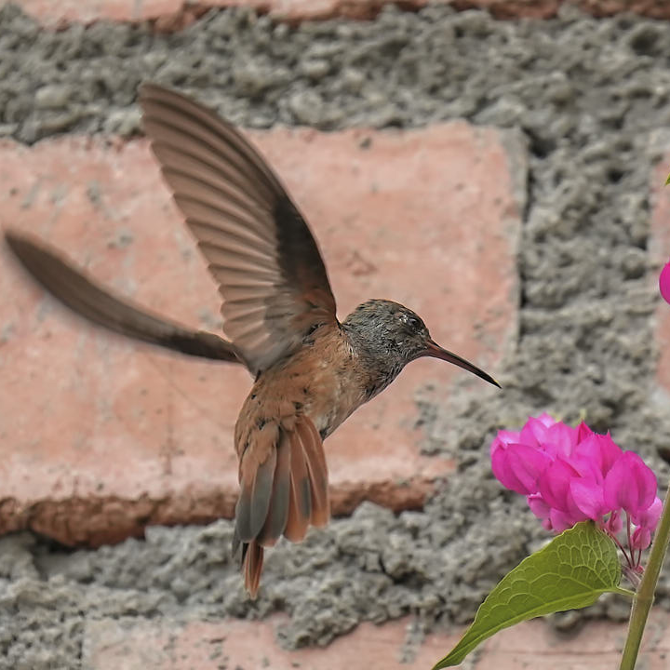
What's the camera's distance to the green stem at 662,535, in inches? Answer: Approximately 17.5 in
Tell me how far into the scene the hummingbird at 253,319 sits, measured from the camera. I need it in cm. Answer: Approximately 51.1 cm
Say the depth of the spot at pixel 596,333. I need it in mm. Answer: Approximately 589 mm
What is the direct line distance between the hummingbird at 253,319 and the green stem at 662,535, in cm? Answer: Approximately 11.8 cm
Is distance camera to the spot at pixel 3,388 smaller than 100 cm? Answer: Yes
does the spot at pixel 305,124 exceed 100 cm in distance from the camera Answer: No
